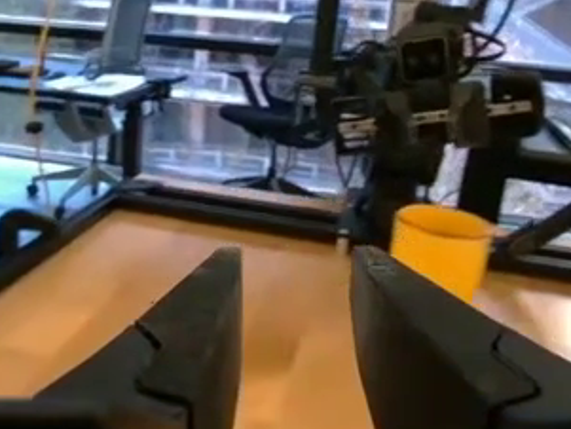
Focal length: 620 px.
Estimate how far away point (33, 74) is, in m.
2.26
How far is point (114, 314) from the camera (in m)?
0.58
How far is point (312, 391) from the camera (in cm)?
48.4
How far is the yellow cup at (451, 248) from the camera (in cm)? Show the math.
Real size ≈ 9.1 cm
Endpoints: (395, 220), (487, 266)
Size in pixels = sqrt((487 - 395)^2 + (266 - 220)^2) = 103 px
Distance from the camera = focal length * real size / size in pixels = 620 * 9.1 / 103 = 54.8 cm
